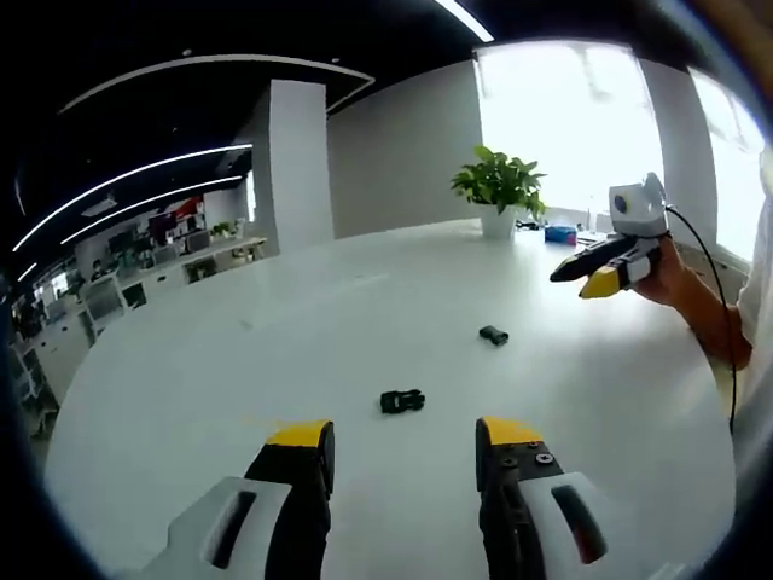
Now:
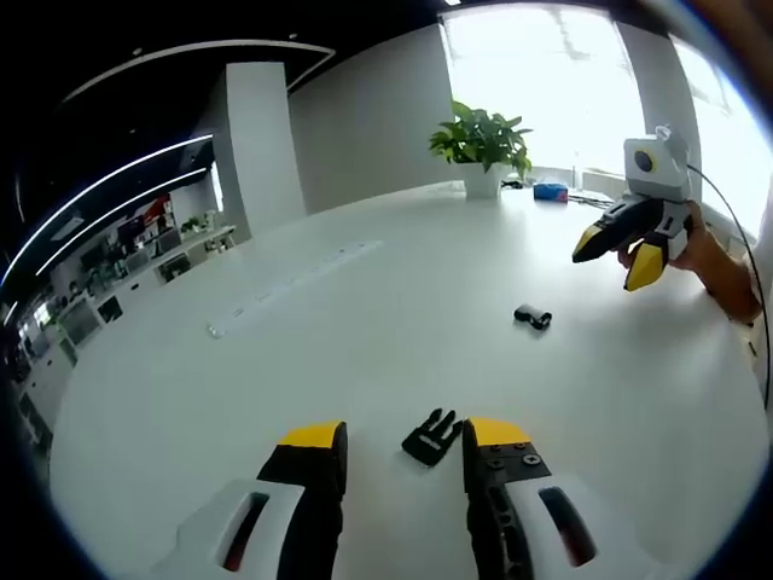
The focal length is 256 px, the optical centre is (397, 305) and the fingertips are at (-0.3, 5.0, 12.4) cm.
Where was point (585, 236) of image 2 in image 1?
[563, 262]
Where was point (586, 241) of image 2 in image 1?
[563, 265]
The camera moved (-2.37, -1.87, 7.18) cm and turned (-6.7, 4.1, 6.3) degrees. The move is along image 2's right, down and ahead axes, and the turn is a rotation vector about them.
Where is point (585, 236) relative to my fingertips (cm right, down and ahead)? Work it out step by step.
Same point in image 1: (563, 262)
Lens distortion: too large to triangulate
Estimated depth ≈ 21.5 cm
Right of the camera ≈ 20.3 cm
Down from the camera ≈ -7.5 cm
Offset = (right, down, depth) − fingertips = (20.3, -7.5, 21.5) − (-0.3, 5.0, 12.4) = (20.6, -12.5, 9.1) cm
Between the fingers? no
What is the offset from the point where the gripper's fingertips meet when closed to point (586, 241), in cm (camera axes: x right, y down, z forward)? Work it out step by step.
Same point in image 1: (563, 265)
Lens distortion: too large to triangulate
Estimated depth ≈ 21.1 cm
Right of the camera ≈ 20.0 cm
Down from the camera ≈ -6.8 cm
Offset = (right, down, depth) − fingertips = (20.0, -6.8, 21.1) − (-0.3, 5.0, 12.4) = (20.3, -11.8, 8.7) cm
Between the fingers? no
